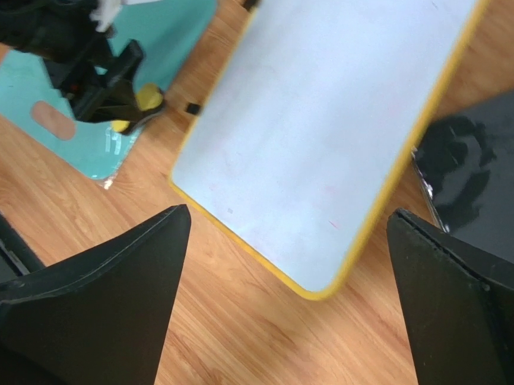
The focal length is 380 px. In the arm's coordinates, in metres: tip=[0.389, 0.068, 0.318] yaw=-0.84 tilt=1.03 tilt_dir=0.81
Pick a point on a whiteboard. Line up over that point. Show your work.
Whiteboard: pixel (306, 127)
Where the gripper would land: (314, 219)
Gap right in the picture ≈ -0.009 m
Gap up in the picture ≈ 0.083 m
Picture right, in the arm's axes = (cos(yaw), sin(yaw)) = (cos(-0.84), sin(-0.84)) = (0.667, -0.745)
Picture up, in the arm's axes = (-sin(yaw), cos(yaw)) = (0.745, 0.667)
Move = gap right × picture right + gap up × picture up = -0.009 × (0.667, -0.745) + 0.083 × (0.745, 0.667) = (0.056, 0.062) m
Goal = tip + move = (0.389, 0.068) + (0.056, 0.062) = (0.445, 0.130) m
Distance to move = √(0.056² + 0.062²) = 0.084 m
Lined up to begin with (within 0.02 m)? 0.084 ≥ 0.02, so no
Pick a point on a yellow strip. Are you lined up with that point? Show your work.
Yellow strip: pixel (483, 1)
Where the gripper would land: (314, 219)
Gap right in the picture ≈ 0.123 m
Gap up in the picture ≈ 0.151 m
Picture right, in the arm's axes = (cos(yaw), sin(yaw)) = (cos(-0.84), sin(-0.84)) = (0.667, -0.745)
Picture up, in the arm's axes = (-sin(yaw), cos(yaw)) = (0.745, 0.667)
Move = gap right × picture right + gap up × picture up = 0.123 × (0.667, -0.745) + 0.151 × (0.745, 0.667) = (0.195, 0.009) m
Goal = tip + move = (0.389, 0.068) + (0.195, 0.009) = (0.584, 0.077) m
Distance to move = √(0.195² + 0.009²) = 0.195 m
Lined up (within 0.02 m)? 0.195 ≥ 0.02, so no
